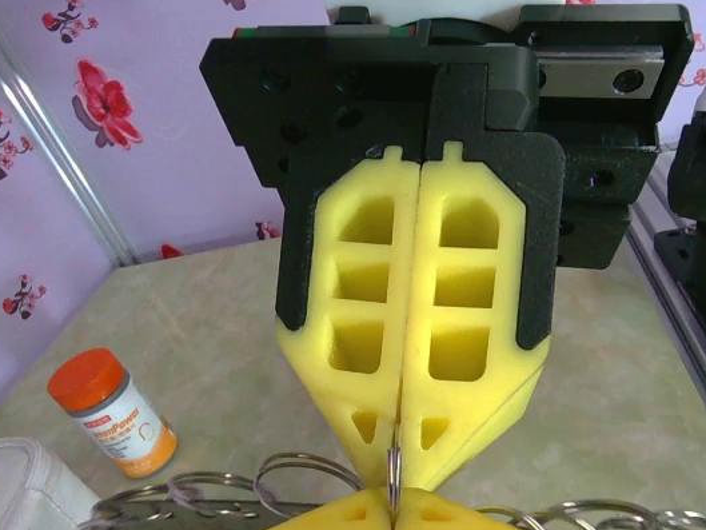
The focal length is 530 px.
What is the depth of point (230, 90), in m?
0.117
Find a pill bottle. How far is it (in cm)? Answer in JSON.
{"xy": [91, 386], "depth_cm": 38.6}
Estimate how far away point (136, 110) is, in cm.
71.3
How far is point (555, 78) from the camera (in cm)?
11.5
